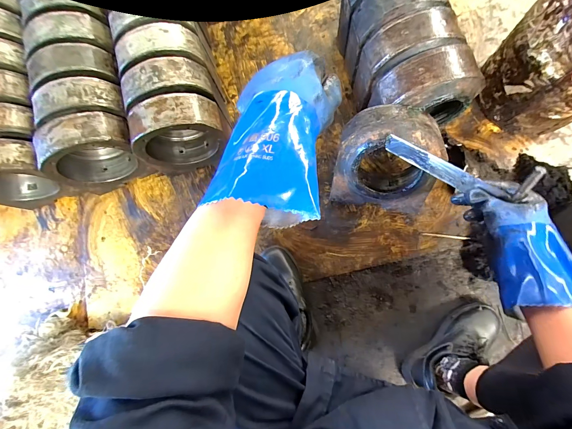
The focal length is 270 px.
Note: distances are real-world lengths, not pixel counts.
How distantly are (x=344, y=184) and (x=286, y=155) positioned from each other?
459mm

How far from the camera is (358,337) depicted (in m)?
0.686

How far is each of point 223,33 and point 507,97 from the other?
2.786 ft

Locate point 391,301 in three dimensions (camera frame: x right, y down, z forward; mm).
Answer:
(282, 233, 709)

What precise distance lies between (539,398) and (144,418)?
1.289 ft

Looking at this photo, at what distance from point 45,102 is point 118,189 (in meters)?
0.277

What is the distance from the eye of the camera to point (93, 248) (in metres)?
0.801

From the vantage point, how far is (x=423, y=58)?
549mm

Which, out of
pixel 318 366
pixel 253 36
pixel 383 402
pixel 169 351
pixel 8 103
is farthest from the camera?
pixel 253 36

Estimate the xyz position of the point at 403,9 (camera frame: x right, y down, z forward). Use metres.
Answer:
(0.252, -0.438, 0.571)

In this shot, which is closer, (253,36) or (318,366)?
(318,366)

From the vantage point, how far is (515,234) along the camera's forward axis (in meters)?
0.358

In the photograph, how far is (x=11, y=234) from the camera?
2.768ft

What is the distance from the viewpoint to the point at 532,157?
73.1 centimetres

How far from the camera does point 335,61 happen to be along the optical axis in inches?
32.35

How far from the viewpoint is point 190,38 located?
662mm

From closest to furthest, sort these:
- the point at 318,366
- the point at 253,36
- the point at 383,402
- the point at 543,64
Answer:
the point at 383,402
the point at 318,366
the point at 543,64
the point at 253,36

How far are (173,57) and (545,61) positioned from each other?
0.810 metres

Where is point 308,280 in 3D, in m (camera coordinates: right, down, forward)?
(0.061, 0.183, 0.735)

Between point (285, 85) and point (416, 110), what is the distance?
0.421m

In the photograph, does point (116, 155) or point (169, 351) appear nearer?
point (169, 351)

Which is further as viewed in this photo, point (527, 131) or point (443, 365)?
point (527, 131)

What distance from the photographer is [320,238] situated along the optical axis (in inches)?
29.53
